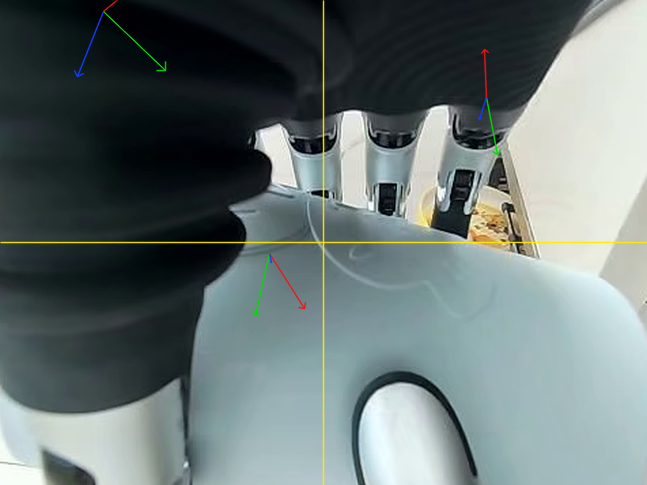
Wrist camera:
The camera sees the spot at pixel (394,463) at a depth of 8.0 cm.
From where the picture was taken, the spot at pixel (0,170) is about 5.1 cm away.
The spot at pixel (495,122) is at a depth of 11.0 cm.
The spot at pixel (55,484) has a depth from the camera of 7.1 cm.
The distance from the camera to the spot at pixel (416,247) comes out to 10.8 cm.
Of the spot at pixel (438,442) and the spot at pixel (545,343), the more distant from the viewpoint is the spot at pixel (545,343).
